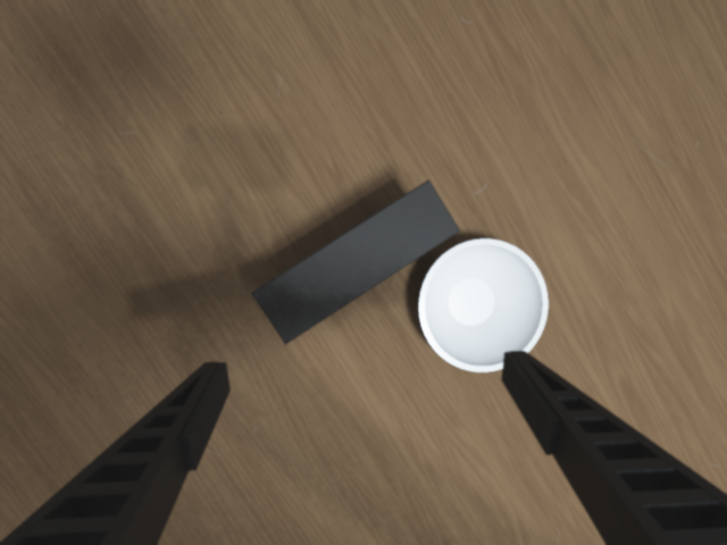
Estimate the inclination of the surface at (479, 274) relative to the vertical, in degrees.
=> 58
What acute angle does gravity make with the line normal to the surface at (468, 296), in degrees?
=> 0
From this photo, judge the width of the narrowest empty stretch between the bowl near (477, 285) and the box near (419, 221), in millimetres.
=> 11
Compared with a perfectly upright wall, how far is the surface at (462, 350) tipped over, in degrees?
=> 44
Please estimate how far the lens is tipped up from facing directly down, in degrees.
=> 6
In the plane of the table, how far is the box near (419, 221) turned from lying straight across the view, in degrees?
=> 33
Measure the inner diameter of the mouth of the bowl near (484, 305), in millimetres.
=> 83
